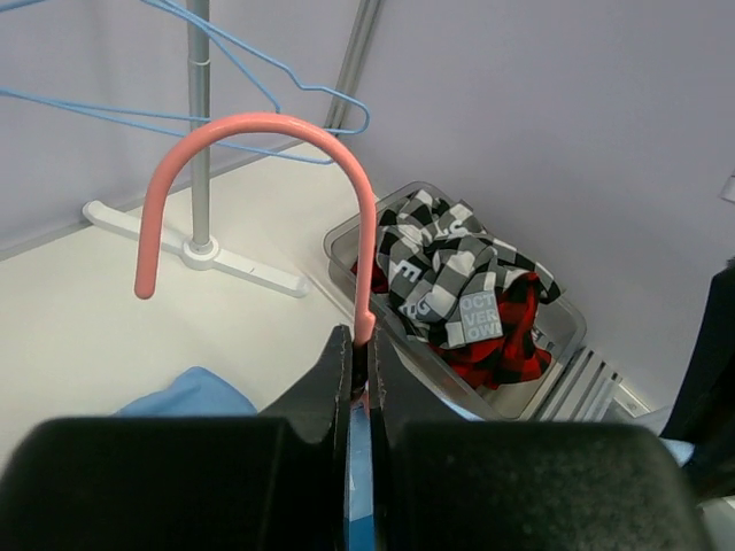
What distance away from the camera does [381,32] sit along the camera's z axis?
0.860 m

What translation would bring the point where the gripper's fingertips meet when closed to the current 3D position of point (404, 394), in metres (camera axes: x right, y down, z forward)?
(0.009, 0.003, -0.061)

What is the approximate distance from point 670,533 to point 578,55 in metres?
0.773

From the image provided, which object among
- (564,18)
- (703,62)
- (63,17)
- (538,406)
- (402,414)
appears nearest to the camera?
(402,414)

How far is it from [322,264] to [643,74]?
22.26 inches

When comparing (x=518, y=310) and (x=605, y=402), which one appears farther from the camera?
(x=605, y=402)

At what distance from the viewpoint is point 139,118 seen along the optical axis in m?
0.660

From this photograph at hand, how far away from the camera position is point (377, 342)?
0.124 metres

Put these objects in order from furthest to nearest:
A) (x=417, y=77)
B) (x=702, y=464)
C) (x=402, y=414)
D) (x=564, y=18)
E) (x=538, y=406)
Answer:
(x=417, y=77), (x=538, y=406), (x=564, y=18), (x=702, y=464), (x=402, y=414)

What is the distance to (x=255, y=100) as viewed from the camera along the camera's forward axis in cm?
81.6

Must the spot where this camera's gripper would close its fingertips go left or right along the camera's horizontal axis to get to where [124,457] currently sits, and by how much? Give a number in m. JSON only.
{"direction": "left", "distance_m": 0.016}

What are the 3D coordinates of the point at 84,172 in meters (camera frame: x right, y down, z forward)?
(-0.423, -0.159, 0.658)

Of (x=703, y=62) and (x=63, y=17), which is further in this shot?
(x=703, y=62)

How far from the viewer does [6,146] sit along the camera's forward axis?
550mm

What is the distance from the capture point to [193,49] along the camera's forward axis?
17.37 inches

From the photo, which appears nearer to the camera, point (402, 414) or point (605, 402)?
point (402, 414)

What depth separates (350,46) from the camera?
895 mm

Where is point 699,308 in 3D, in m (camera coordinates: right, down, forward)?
(0.528, 0.045, 0.706)

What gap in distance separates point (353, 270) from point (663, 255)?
0.508 metres

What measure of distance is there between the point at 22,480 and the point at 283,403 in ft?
0.172

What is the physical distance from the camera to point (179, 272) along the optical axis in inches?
27.87

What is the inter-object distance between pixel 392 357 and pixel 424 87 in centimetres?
84.3

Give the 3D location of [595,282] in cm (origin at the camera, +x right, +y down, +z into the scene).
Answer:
(41.0, 0.6, 80.7)

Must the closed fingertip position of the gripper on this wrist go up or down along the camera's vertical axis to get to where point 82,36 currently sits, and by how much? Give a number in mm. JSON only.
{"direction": "up", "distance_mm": 307}

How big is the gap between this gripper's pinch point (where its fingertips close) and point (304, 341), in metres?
0.571

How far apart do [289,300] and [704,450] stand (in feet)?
1.986

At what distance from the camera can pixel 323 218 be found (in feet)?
2.863
